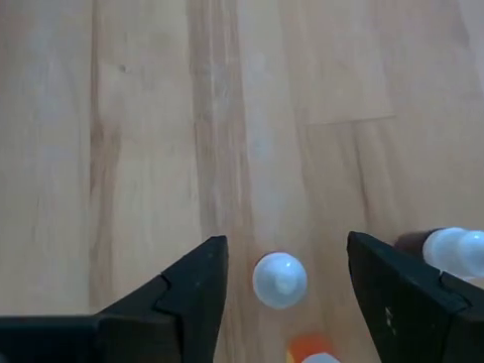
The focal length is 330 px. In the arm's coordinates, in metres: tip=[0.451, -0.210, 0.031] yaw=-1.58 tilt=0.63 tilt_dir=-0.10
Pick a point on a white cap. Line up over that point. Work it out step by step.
White cap: pixel (465, 252)
Where the gripper would land: (274, 250)
Offset right in the picture ≈ 0.054 m
Offset up in the picture ≈ -0.005 m
Picture right, in the arm's axes = (cos(yaw), sin(yaw)) = (cos(-1.58), sin(-1.58)) = (-0.009, -1.000)
Picture up, in the arm's axes = (-sin(yaw), cos(yaw)) = (1.000, -0.009)
Move = offset right × picture right + offset up × picture up = 0.054 × (-0.009, -1.000) + (-0.005) × (1.000, -0.009) = (-0.005, -0.054) m
New position = tip + move = (0.451, -0.210) + (-0.005, -0.054) = (0.446, -0.264) m
Length of the move = √((-0.005)² + (-0.054)²) = 0.054 m
Already lined up (within 0.02 m)? 0.054 ≥ 0.02, so no
